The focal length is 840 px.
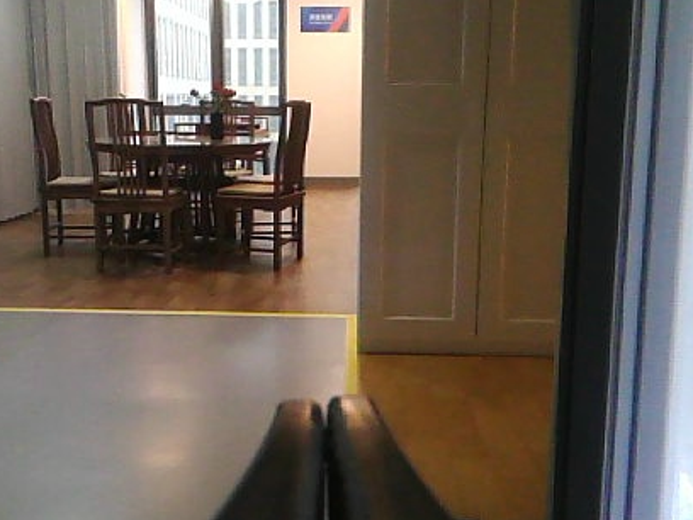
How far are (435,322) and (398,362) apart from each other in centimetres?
27.8

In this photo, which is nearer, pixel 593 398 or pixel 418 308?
pixel 593 398

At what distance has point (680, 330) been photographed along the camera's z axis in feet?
2.289

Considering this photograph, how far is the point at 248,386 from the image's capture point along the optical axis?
127.72 inches

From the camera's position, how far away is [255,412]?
117.55 inches

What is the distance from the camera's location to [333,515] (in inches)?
3.85

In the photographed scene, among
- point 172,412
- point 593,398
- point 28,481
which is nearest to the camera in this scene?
point 593,398

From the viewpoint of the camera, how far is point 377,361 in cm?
358.9

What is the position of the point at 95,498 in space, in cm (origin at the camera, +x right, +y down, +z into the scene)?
(-70.3, 67.0, 235.9)

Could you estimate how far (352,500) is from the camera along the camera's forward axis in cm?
8.9

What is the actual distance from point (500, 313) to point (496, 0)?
1312 mm

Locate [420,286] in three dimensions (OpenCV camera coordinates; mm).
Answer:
(323, 116, 3682)

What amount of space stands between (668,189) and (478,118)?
2.880m

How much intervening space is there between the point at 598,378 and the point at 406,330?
299.8cm

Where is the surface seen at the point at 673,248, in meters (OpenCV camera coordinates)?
(0.263, -0.009, 0.686)

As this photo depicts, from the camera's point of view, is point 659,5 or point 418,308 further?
point 418,308

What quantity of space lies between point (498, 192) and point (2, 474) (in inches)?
85.76

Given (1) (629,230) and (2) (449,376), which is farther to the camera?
(2) (449,376)

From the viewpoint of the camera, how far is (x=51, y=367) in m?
3.469

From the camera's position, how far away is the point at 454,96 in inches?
137.20

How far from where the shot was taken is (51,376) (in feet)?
10.995

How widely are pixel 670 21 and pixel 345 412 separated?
0.630 meters

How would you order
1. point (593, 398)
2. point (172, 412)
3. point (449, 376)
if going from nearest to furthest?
point (593, 398) < point (172, 412) < point (449, 376)
